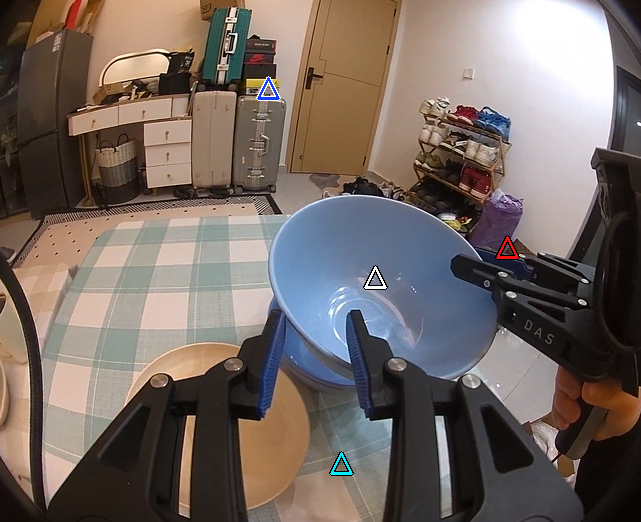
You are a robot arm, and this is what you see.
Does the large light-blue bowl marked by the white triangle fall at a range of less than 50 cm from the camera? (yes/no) Yes
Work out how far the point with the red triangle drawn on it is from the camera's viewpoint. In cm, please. The camera is 166 cm from the point with the red triangle drawn on it.
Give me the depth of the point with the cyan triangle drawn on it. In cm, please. Somewhere near 28 cm.
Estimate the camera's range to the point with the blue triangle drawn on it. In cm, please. It's roughly 175 cm from the lens.
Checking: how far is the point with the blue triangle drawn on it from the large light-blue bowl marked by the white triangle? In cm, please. It's about 218 cm.
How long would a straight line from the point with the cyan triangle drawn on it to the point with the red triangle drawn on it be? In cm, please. roughly 210 cm
